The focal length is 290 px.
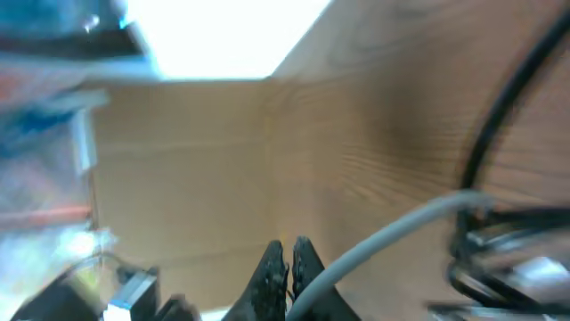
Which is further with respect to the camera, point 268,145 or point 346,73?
point 268,145

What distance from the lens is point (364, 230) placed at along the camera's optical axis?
0.465 metres

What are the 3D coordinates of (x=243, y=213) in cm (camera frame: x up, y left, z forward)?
(-19.3, 13.7, 102.9)

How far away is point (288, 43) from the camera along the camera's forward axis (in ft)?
2.412

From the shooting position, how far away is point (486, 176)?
25.3 cm

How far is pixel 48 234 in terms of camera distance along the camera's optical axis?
3.003 ft

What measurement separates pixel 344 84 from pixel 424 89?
0.629 feet

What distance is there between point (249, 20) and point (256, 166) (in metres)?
0.534

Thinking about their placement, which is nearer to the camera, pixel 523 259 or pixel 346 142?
pixel 523 259

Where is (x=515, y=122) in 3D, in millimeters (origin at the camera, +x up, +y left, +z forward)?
(29, -184, 226)

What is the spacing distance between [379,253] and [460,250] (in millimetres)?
154

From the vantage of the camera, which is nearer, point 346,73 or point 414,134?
point 414,134

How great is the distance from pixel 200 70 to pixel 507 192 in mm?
896

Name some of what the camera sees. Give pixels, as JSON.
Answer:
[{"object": "white cable", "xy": [401, 226]}]

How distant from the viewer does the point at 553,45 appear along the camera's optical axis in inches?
7.82

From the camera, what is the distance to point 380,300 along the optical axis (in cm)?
43.5

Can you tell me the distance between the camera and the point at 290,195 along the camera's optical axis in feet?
2.812

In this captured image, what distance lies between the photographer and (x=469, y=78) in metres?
0.262
